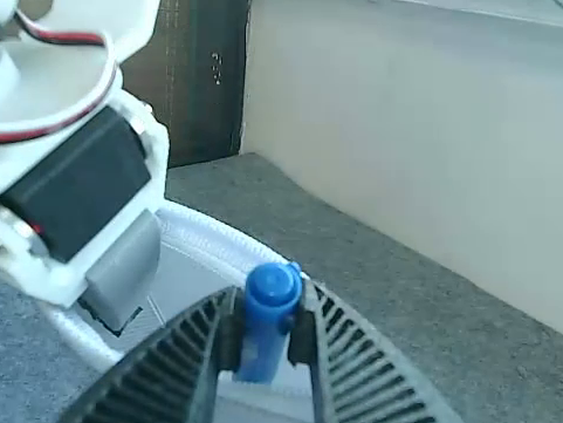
1. Please report the distance between the lens and the point at x=526, y=407. A rough figure will do.
About 36 cm.
2. Check which of the point at x=132, y=381 and the point at x=8, y=372 is farther from the camera.
The point at x=8, y=372.
3. what's the real distance the point at x=132, y=381 to the point at x=42, y=400
A rough figure will do.
About 28 cm.
